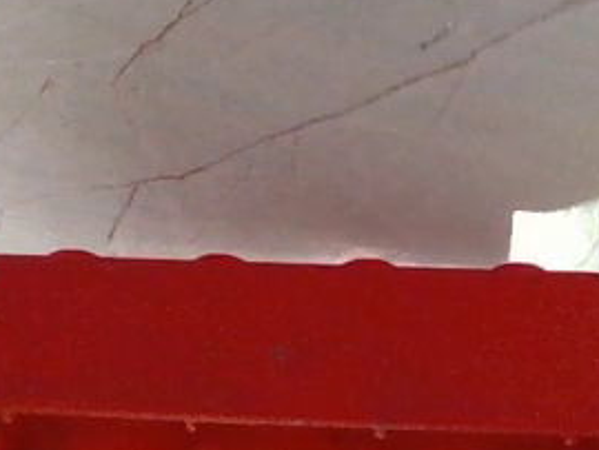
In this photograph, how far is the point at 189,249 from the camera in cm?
12.0

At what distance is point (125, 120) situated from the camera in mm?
109

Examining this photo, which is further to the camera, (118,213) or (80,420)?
(118,213)

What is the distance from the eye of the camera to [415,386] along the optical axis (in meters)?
0.08

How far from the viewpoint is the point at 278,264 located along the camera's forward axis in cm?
8.9

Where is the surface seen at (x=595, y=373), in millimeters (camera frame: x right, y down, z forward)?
(26, 13, 80)

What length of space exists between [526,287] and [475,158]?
0.03 m

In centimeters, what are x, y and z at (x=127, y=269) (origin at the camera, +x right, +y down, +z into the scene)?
(-1.7, 0.4, 8.8)

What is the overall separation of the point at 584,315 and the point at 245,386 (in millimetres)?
33

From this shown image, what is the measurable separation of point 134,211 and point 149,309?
0.113 ft

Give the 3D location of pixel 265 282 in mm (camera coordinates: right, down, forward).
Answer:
(-3, 5, 87)

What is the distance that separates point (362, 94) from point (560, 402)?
4.3 cm

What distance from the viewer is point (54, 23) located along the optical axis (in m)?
0.10

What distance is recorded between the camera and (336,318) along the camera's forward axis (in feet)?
0.28

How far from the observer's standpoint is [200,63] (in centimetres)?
10.3

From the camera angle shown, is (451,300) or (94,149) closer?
(451,300)

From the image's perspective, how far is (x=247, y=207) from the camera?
115 millimetres

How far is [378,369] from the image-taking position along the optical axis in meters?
0.08

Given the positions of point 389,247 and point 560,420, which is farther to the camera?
point 389,247

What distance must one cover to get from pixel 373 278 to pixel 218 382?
0.02 m

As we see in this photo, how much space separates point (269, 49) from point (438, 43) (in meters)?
0.02
